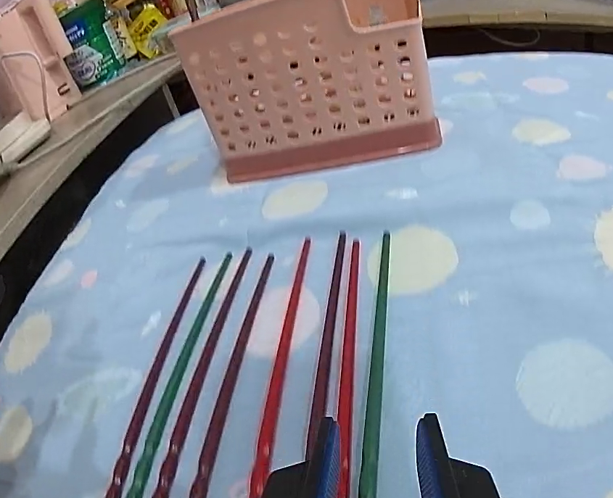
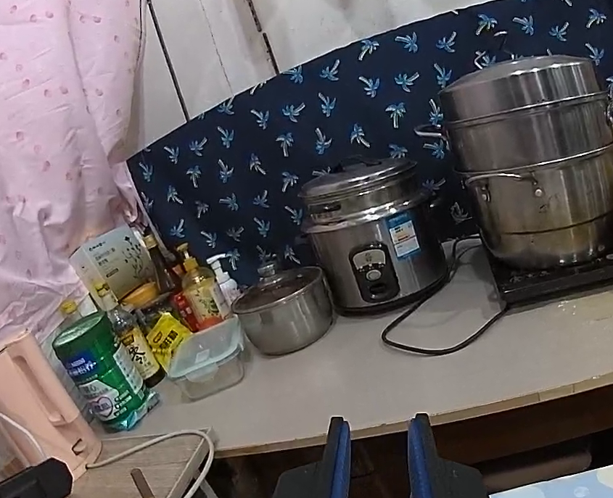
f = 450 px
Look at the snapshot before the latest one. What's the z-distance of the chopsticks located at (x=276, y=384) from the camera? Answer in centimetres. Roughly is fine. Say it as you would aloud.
Twenty-two centimetres.

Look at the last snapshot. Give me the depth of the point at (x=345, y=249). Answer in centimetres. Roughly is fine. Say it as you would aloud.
Eighty centimetres.

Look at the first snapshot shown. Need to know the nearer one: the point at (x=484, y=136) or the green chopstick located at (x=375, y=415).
The green chopstick located at (x=375, y=415).

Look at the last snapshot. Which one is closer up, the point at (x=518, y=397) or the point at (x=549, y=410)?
The point at (x=518, y=397).

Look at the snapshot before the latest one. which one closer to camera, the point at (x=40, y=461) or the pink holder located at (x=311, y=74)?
The point at (x=40, y=461).

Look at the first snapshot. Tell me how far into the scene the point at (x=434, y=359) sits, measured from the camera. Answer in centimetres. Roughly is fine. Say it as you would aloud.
Twenty centimetres.

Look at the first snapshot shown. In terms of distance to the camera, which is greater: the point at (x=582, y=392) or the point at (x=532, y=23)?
The point at (x=532, y=23).

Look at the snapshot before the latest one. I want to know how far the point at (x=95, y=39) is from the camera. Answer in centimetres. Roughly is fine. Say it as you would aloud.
Seventy-nine centimetres.

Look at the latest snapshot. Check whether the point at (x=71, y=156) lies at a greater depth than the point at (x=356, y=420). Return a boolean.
True

